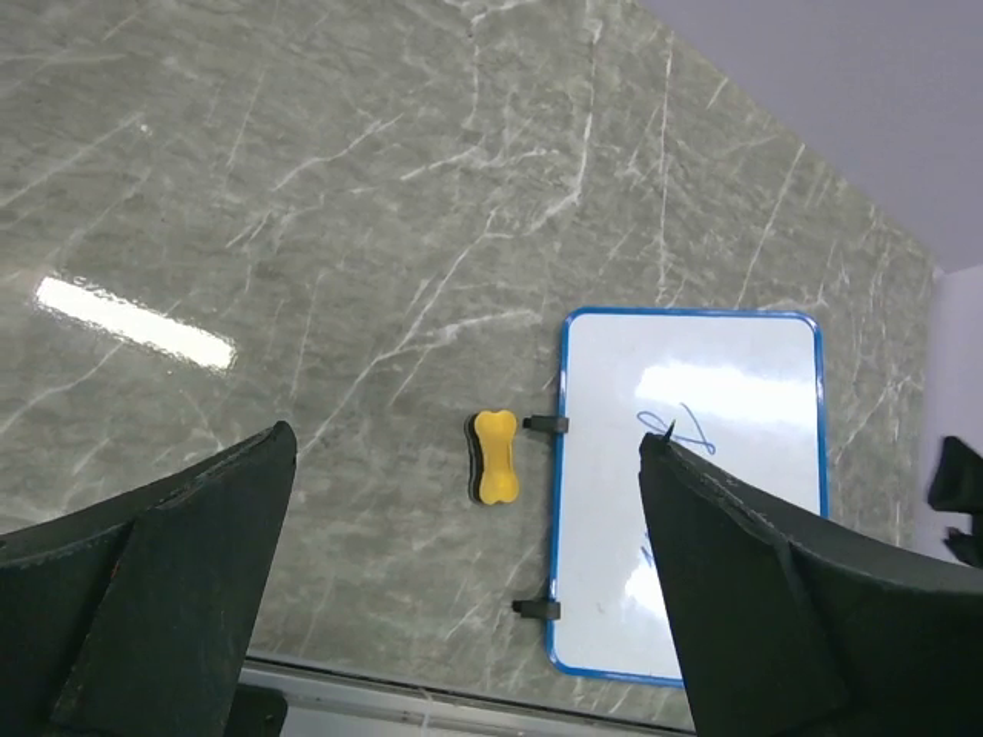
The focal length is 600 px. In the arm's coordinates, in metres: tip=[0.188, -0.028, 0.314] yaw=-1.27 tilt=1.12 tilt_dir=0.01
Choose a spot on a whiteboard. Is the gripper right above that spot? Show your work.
Whiteboard: at (734, 376)
Spot straight below the gripper: (259, 458)
Error right in the image: about 0.349 m
Error up in the image: about 0.071 m
Image right, in the arm's axes = (cos(yaw), sin(yaw)) = (cos(-1.27), sin(-1.27)) = (0.296, -0.955)
Image up, in the arm's axes = (-sin(yaw), cos(yaw)) = (0.955, 0.296)
Move = error right * image right + error up * image up = 0.349 * (0.296, -0.955) + 0.071 * (0.955, 0.296) = (0.171, -0.312) m
Target = tip + move = (0.188, -0.028) + (0.171, -0.312) = (0.359, -0.340) m
Distance to move = sqrt(0.171^2 + (-0.312)^2) = 0.356 m
Lined up (within 0.02 m)? 0.356 >= 0.02, so no
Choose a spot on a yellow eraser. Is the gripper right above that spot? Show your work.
Yellow eraser: at (489, 429)
Spot straight below the gripper: (259, 458)
Error right in the image: about 0.169 m
Error up in the image: about 0.025 m
Image right, in the arm's axes = (cos(yaw), sin(yaw)) = (cos(-1.27), sin(-1.27)) = (0.296, -0.955)
Image up, in the arm's axes = (-sin(yaw), cos(yaw)) = (0.955, 0.296)
Move = error right * image right + error up * image up = 0.169 * (0.296, -0.955) + 0.025 * (0.955, 0.296) = (0.074, -0.154) m
Target = tip + move = (0.188, -0.028) + (0.074, -0.154) = (0.262, -0.182) m
Distance to move = sqrt(0.074^2 + (-0.154)^2) = 0.171 m
Lined up (within 0.02 m)? 0.171 >= 0.02, so no
